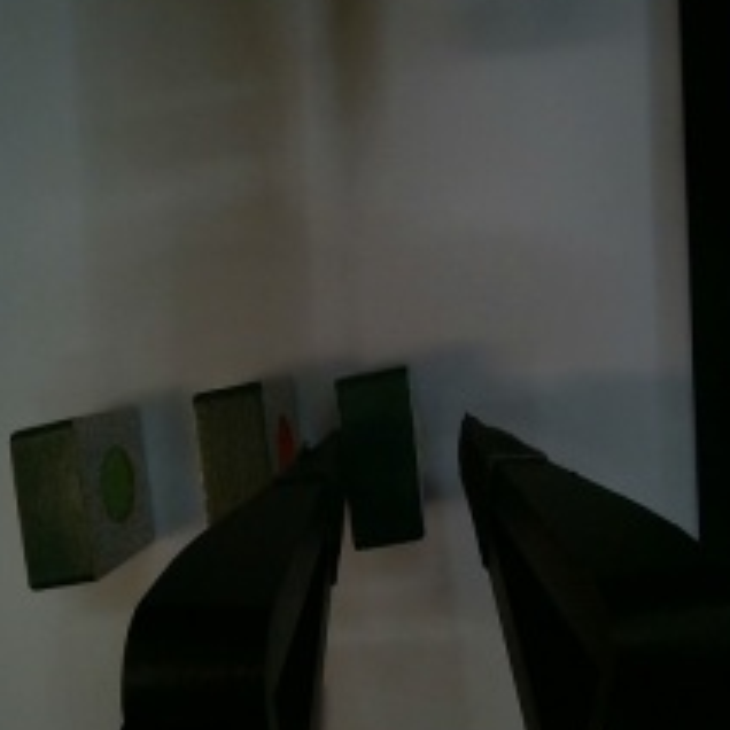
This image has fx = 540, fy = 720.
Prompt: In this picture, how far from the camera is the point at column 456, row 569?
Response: roughly 18.0 centimetres

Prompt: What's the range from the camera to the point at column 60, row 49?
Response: roughly 19.7 centimetres

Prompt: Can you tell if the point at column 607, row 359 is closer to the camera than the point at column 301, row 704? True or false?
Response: false

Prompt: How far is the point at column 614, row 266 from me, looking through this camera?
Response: roughly 17.5 centimetres

